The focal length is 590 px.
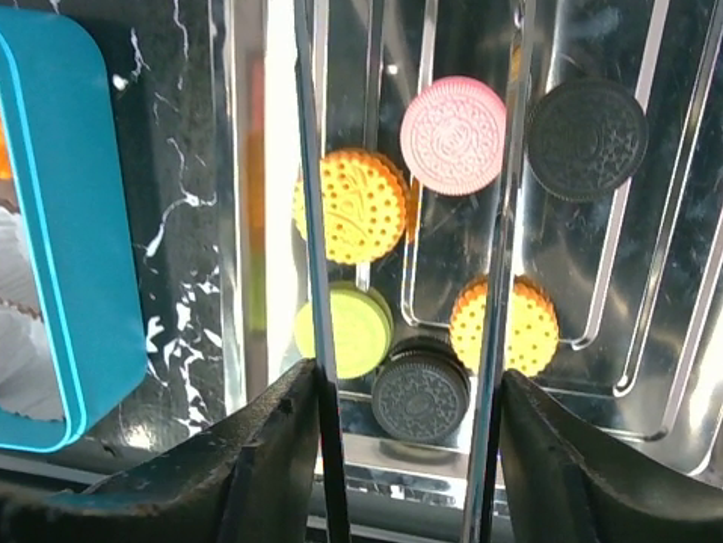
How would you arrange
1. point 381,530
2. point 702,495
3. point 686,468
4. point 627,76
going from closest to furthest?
point 702,495 < point 627,76 < point 686,468 < point 381,530

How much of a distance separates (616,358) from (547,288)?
47 millimetres

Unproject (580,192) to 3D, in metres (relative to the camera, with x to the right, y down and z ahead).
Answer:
(0.086, -0.031, 0.228)

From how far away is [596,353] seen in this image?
261mm

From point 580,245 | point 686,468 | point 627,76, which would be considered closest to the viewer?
point 627,76

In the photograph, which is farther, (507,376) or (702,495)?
(507,376)

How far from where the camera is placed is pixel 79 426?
27.1 centimetres

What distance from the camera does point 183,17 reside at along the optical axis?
25.7 cm

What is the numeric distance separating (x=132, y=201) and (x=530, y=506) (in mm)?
244

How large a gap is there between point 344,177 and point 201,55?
0.081 m

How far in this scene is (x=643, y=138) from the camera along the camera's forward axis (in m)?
0.217

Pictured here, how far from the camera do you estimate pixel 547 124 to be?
0.224m

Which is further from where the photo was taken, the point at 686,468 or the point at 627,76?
the point at 686,468

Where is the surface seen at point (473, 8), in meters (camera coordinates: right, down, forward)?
(0.043, -0.101, 0.229)

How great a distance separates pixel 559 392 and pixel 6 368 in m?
0.268

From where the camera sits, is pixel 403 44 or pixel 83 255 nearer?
pixel 403 44

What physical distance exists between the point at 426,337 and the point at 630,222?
0.104 meters

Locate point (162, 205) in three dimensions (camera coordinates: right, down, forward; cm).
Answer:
(-9.2, -3.0, 28.7)

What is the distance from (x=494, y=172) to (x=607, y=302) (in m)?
0.078

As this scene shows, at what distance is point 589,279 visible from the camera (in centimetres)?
25.1

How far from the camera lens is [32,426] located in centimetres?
29.6

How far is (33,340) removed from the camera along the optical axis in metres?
0.292

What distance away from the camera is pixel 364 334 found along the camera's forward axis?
0.898 ft
